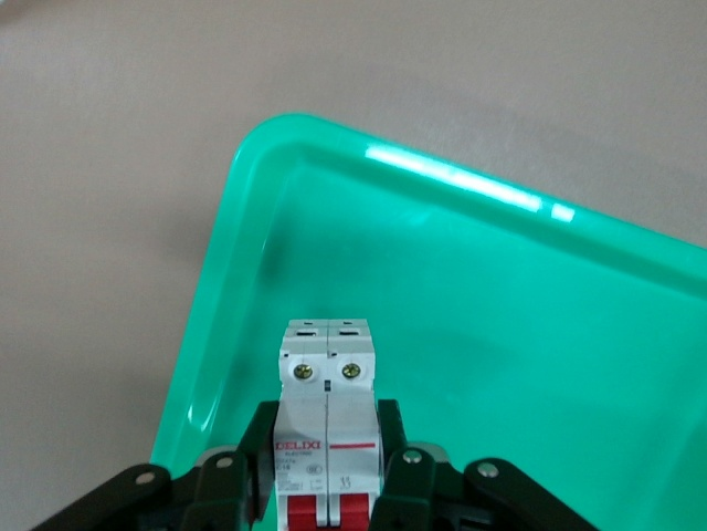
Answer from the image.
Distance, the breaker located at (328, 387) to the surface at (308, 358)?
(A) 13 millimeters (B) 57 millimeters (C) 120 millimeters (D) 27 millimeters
A
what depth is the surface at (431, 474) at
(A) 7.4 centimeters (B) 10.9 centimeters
B
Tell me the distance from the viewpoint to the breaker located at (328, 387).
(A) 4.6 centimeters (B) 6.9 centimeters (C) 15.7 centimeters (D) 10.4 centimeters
C
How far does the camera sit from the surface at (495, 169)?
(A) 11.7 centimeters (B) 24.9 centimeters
B
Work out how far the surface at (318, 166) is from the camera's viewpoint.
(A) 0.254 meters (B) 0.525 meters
A
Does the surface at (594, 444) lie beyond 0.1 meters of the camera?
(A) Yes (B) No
A
